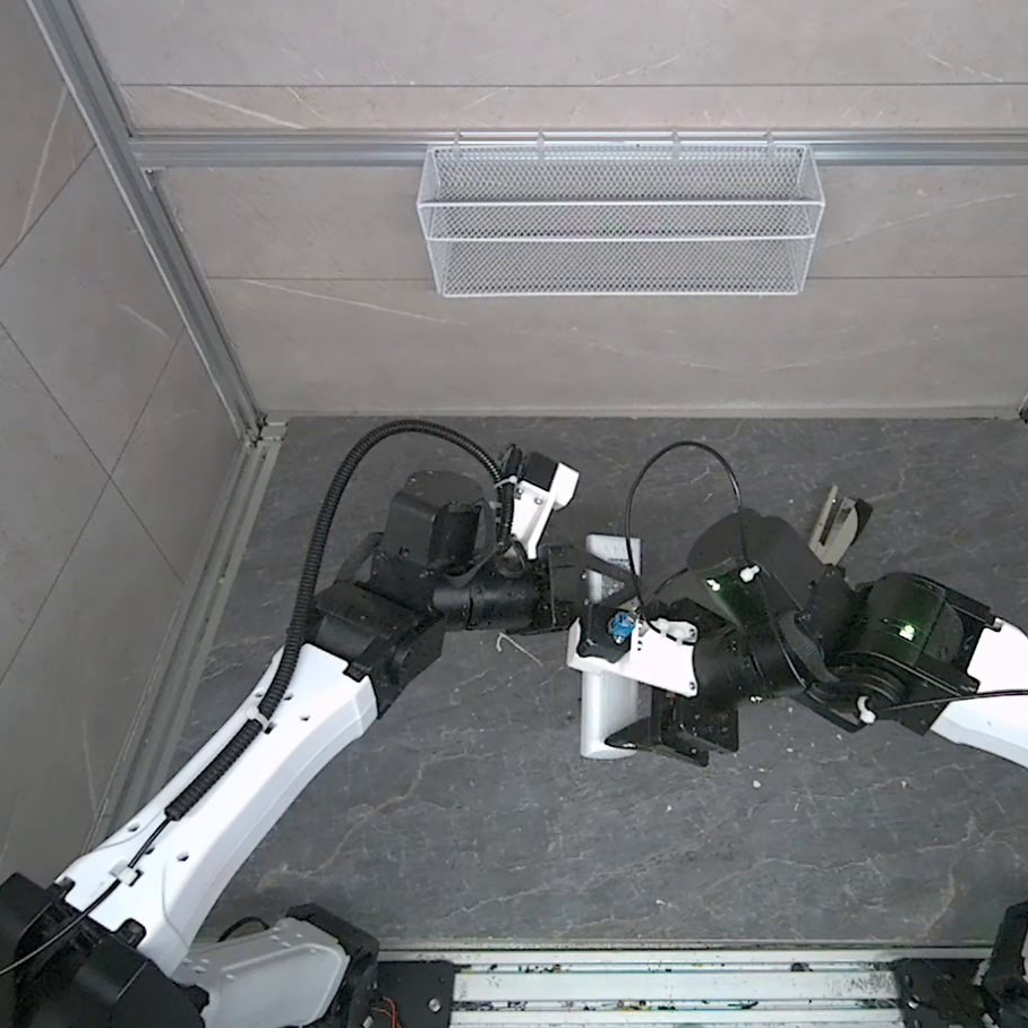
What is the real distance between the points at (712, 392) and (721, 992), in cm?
76.8
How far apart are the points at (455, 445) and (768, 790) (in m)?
0.514
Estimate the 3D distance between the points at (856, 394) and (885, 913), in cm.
72.0
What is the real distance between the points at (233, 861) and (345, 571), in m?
0.202
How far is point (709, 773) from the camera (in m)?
0.889
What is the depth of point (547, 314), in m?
1.130
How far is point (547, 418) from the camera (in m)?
1.226
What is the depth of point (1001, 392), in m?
1.252
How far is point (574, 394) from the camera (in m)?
1.237
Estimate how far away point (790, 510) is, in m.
1.124
